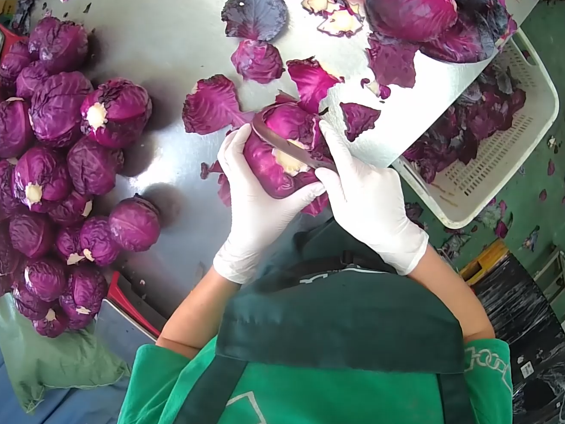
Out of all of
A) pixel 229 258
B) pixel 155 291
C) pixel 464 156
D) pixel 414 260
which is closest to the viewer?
pixel 414 260

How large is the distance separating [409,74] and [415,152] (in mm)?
533

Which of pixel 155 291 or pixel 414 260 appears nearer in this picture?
pixel 414 260

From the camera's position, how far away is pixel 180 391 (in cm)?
16.4

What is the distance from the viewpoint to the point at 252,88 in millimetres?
351

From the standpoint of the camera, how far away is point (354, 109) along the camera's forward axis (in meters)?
0.334

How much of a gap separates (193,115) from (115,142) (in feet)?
0.411

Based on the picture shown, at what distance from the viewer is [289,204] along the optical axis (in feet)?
0.936

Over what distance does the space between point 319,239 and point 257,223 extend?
0.446 ft

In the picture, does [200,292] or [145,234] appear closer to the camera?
[200,292]

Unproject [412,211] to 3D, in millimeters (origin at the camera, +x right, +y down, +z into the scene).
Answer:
(627, -1, 1168)

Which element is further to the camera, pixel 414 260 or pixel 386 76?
pixel 386 76

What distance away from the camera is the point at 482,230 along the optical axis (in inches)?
40.57

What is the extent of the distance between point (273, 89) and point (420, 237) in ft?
0.898

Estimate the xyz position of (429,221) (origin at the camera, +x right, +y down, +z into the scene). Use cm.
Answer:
(73.7, 4.8, 117.2)

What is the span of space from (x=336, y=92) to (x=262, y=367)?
0.340 metres

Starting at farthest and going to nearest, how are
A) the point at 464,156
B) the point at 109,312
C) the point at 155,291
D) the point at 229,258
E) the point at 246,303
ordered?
the point at 464,156 → the point at 155,291 → the point at 109,312 → the point at 229,258 → the point at 246,303

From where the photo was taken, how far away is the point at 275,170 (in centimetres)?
27.8

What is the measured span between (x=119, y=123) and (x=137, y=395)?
0.339m

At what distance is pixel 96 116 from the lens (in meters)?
0.276

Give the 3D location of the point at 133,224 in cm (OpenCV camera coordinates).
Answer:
(-24.3, 2.2, 38.3)

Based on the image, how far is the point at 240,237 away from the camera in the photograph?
0.293 m

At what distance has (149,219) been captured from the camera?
1.323 feet
